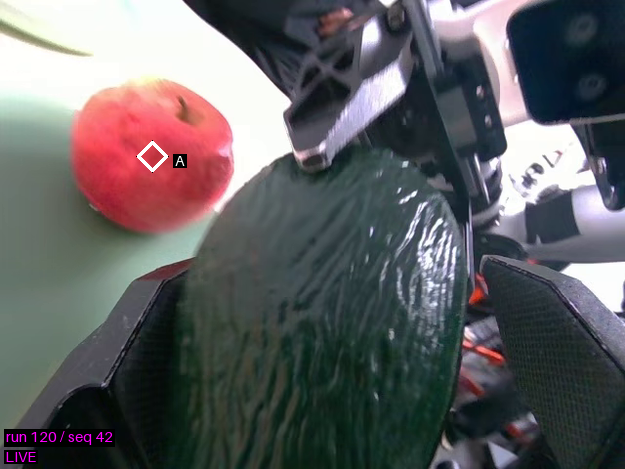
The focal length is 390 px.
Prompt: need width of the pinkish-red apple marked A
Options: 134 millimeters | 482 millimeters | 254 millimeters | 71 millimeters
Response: 71 millimeters

